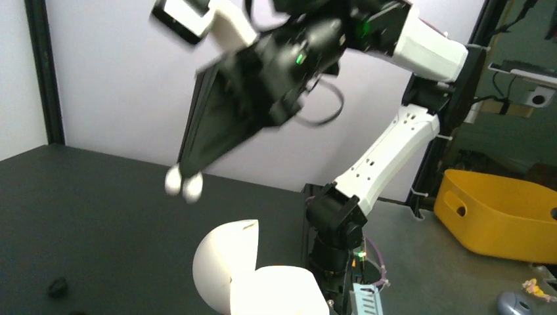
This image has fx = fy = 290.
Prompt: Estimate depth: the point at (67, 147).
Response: Maybe 76.1 centimeters.

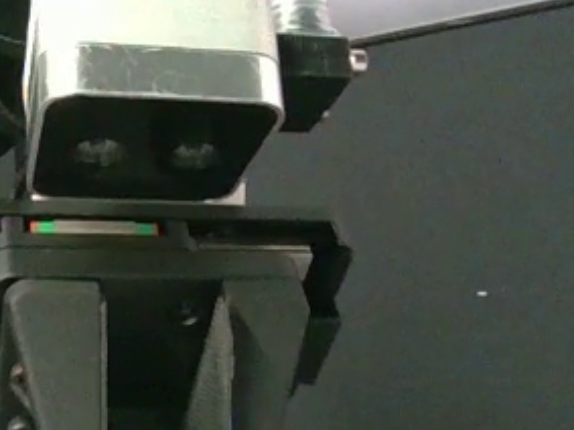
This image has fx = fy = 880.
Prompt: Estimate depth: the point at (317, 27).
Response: Maybe 17.6 centimeters.

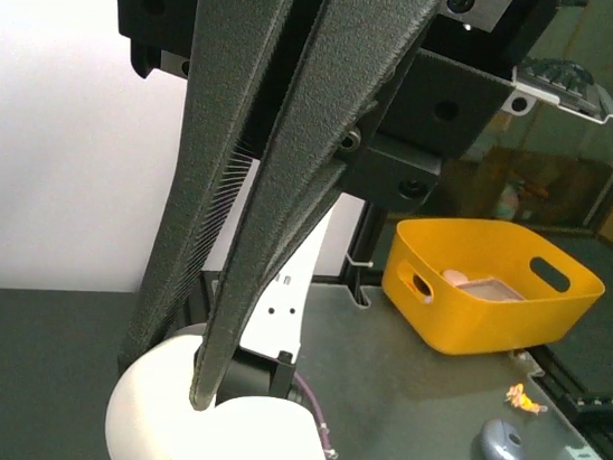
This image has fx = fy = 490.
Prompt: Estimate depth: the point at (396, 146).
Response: Maybe 13.6 centimeters.

